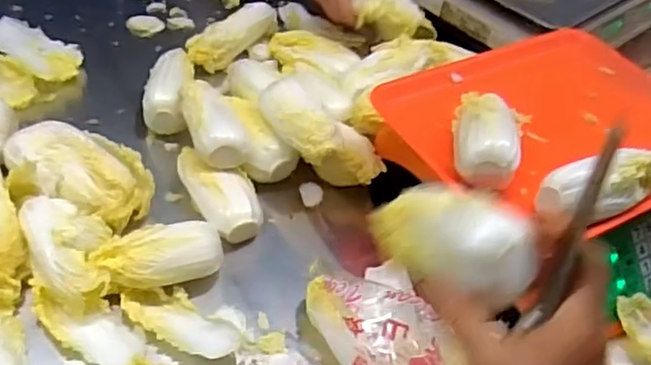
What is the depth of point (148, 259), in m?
0.55
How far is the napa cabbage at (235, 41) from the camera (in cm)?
81.5
